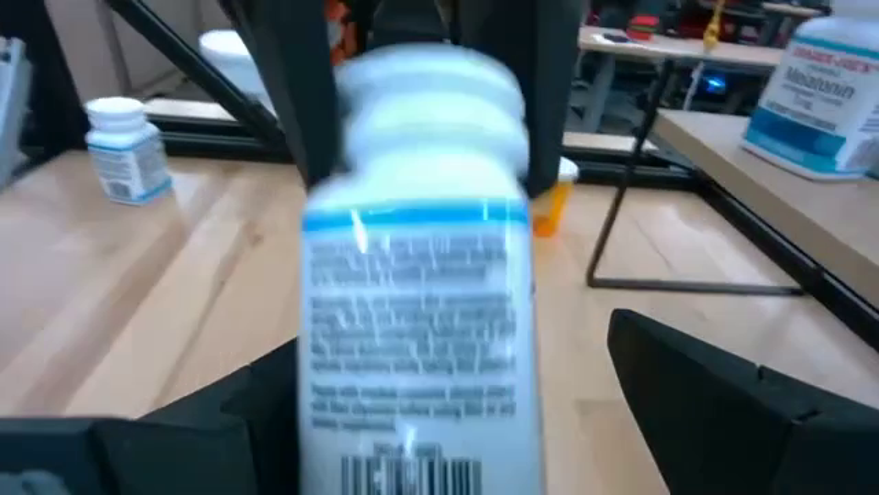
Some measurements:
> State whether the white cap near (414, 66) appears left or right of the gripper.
left
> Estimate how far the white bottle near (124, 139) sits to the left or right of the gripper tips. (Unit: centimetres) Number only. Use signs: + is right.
-27.5
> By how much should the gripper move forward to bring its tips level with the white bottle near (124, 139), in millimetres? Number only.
278
